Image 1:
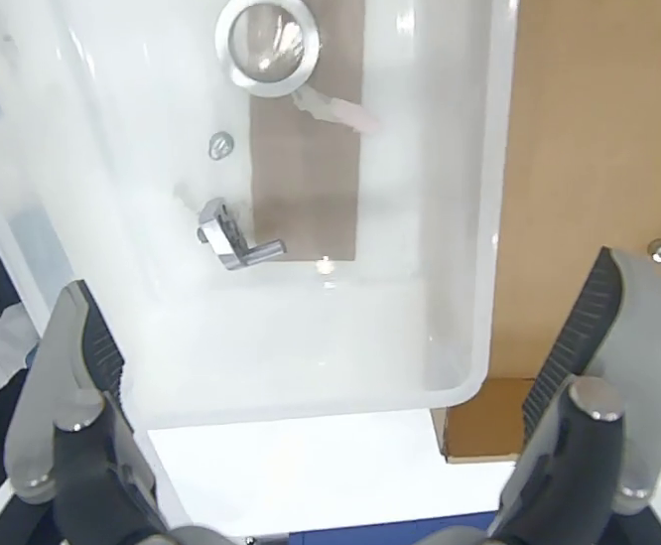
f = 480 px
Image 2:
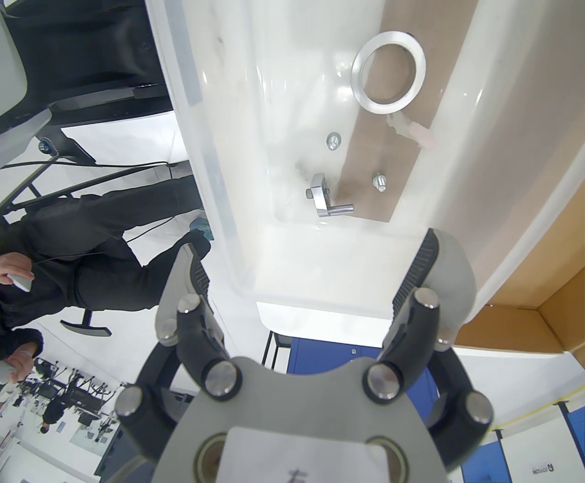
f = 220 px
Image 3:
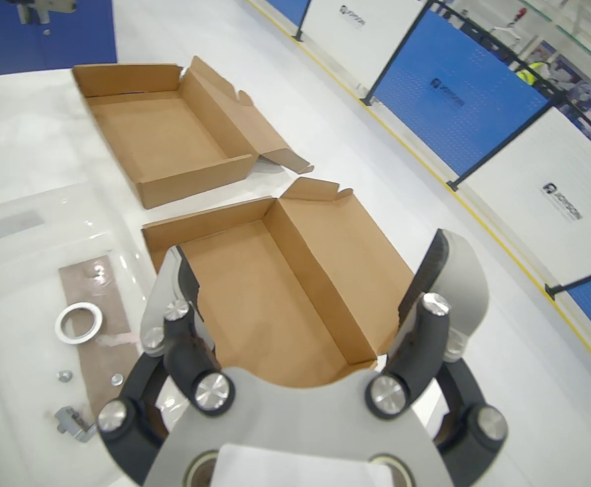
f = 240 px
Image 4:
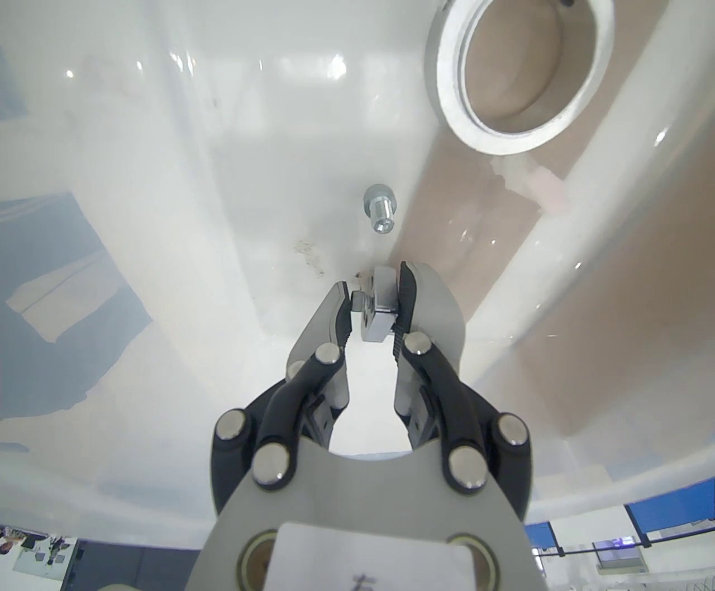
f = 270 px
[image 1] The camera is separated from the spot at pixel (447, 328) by 27.0cm.
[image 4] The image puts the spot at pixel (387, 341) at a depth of 18.2cm.
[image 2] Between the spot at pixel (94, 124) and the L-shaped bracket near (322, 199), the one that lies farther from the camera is the spot at pixel (94, 124).
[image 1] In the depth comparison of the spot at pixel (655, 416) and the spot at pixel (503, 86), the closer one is the spot at pixel (655, 416).
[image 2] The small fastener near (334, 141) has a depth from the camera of 18.7cm.
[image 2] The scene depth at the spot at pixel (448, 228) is 22.2cm.
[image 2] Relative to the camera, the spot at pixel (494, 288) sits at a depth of 15.1cm.
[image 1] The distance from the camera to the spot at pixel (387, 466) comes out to 41.7cm.
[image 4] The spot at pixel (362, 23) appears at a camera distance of 7.1cm.
